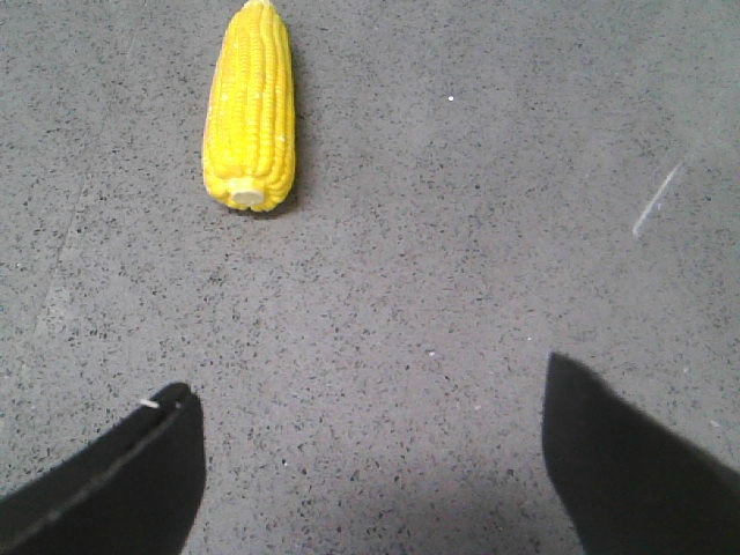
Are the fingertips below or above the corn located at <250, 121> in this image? Below
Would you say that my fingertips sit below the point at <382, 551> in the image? No
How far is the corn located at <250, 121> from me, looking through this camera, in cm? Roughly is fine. 31 centimetres
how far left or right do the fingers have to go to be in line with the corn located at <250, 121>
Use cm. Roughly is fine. Left 7 centimetres
